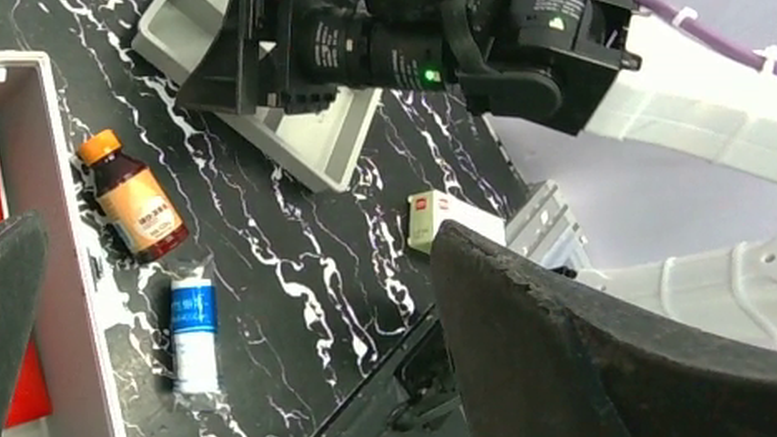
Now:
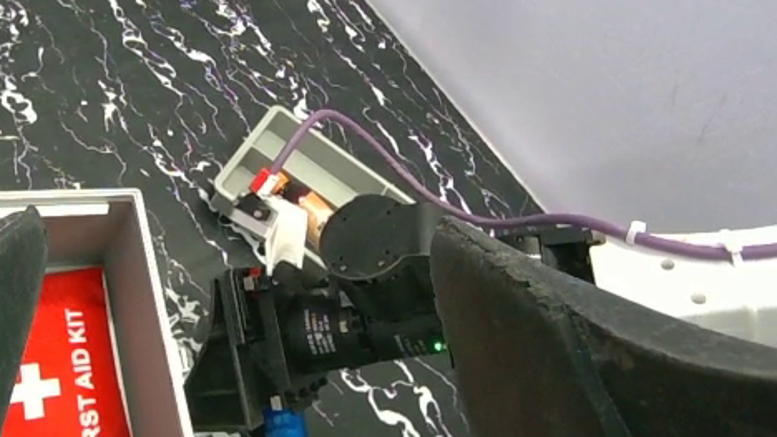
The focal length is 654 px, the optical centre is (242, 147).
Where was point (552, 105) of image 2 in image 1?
out of view
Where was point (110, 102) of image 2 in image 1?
out of view
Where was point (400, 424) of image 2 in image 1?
[304, 296]
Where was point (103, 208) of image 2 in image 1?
[0, 74]
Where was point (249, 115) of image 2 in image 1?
out of view
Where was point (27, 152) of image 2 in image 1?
out of view
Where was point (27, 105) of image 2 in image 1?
out of view
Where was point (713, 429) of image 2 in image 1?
on the gripper
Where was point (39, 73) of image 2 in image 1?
out of view
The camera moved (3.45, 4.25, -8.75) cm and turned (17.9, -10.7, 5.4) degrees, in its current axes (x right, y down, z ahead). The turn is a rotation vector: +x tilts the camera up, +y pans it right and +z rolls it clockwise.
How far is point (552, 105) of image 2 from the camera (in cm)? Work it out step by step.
In image 1: out of view, so can't triangulate
Estimated depth: about 82.2 cm
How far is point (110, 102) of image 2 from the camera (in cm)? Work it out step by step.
In image 1: out of view, so can't triangulate
Estimated depth: about 66.0 cm
